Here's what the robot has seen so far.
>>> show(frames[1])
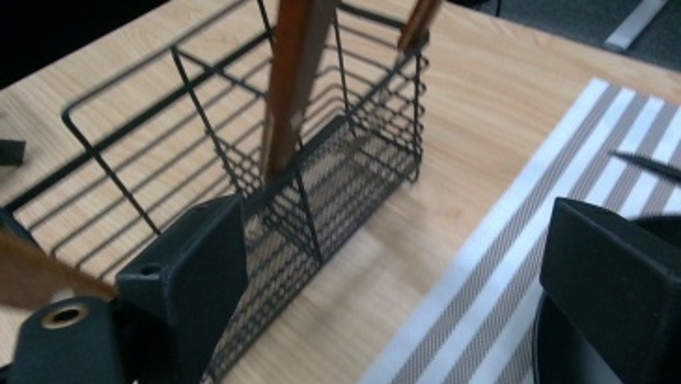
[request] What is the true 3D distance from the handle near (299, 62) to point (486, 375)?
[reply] ~20.1 cm
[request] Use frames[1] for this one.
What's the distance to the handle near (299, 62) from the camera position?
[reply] ~11.4 cm
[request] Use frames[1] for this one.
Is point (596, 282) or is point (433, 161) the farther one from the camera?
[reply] point (433, 161)
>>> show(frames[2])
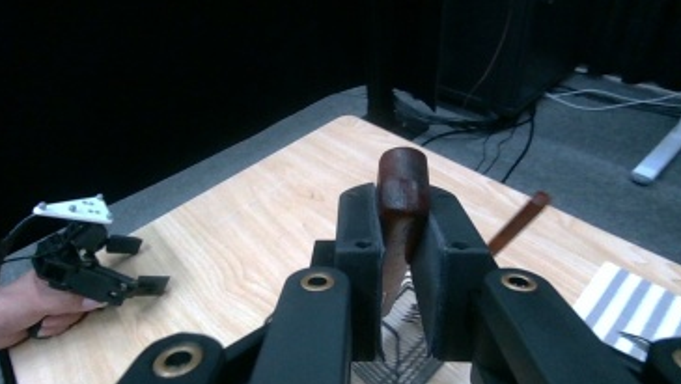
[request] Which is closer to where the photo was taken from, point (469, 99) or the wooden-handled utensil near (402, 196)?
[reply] the wooden-handled utensil near (402, 196)
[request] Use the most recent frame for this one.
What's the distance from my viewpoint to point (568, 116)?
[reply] ~180.2 cm
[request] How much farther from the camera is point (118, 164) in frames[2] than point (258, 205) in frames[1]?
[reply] 118.7 cm
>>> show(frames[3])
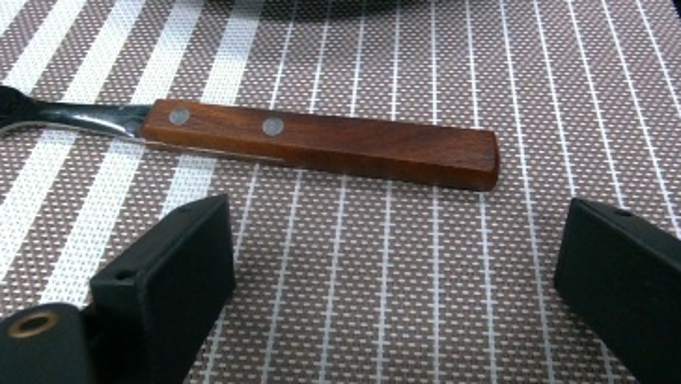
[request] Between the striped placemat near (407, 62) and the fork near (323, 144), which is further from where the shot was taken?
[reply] the striped placemat
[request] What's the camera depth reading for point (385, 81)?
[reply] ~13.2 cm
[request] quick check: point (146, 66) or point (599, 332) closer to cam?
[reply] point (599, 332)
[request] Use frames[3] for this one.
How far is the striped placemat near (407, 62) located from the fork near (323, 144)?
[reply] ~4.8 cm
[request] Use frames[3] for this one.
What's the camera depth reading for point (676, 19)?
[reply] ~14.2 cm
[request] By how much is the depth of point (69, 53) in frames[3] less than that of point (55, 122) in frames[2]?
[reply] 102.9 cm
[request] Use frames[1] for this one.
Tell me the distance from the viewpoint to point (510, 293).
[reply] ~25.1 cm
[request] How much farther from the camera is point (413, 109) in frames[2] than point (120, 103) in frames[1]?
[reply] 156.2 cm
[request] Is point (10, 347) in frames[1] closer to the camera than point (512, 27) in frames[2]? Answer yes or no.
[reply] yes
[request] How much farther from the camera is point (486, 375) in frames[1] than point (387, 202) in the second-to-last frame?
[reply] 13.1 cm
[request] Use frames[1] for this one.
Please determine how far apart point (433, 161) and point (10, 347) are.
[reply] ~32.3 cm
